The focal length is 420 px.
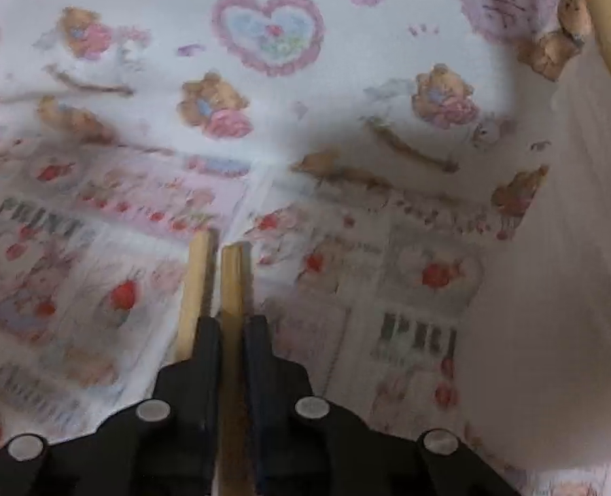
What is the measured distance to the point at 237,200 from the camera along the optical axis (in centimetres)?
16.3

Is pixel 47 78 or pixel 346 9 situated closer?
pixel 346 9

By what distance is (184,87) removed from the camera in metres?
0.144

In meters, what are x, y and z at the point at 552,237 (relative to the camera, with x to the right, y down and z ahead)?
(0.050, -0.001, 0.073)

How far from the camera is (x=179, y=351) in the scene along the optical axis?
0.413ft

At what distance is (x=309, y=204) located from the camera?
0.536 feet

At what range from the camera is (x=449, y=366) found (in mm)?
130

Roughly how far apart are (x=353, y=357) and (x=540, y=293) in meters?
0.068

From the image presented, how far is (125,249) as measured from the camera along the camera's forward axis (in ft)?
0.487

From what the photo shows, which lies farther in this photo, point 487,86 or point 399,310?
point 399,310

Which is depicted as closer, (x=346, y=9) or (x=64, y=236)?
(x=346, y=9)

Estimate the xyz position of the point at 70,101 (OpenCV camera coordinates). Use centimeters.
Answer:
(-10.4, -6.6, 15.7)

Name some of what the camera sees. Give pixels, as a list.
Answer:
- translucent cup (592, 306)

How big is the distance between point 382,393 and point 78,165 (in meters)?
0.162

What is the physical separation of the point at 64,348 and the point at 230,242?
73mm

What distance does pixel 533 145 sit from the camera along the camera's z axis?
0.131 metres

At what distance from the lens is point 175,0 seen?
111 millimetres

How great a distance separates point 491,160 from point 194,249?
0.116 m
